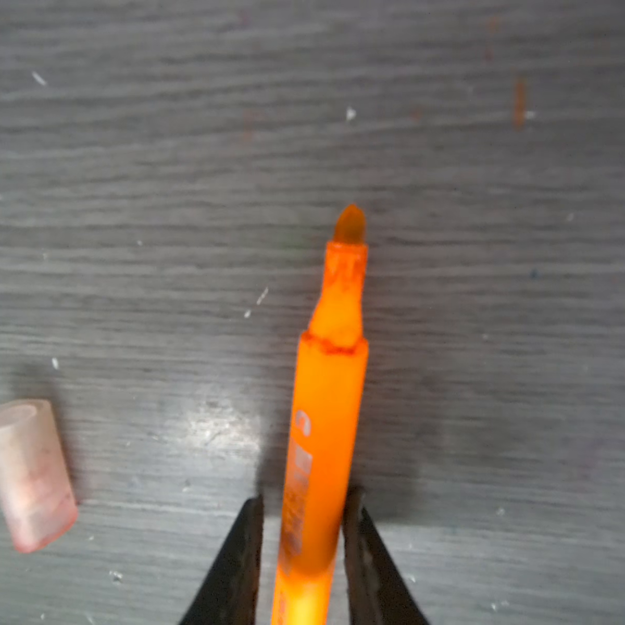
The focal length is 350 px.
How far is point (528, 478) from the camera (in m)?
0.09
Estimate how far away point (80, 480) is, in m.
0.10
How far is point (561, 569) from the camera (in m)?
0.09
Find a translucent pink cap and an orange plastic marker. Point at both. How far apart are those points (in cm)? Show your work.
Translucent pink cap: pixel (16, 430), depth: about 8.7 cm
Orange plastic marker: pixel (332, 357), depth: about 7.0 cm
Offset across the image: about 8.0 cm
Depth offset = 8.7 - 7.0 = 1.7 cm
Straight-line distance = sqrt(offset across the image^2 + depth offset^2) = sqrt(8.0^2 + 1.7^2) = 8.2 cm
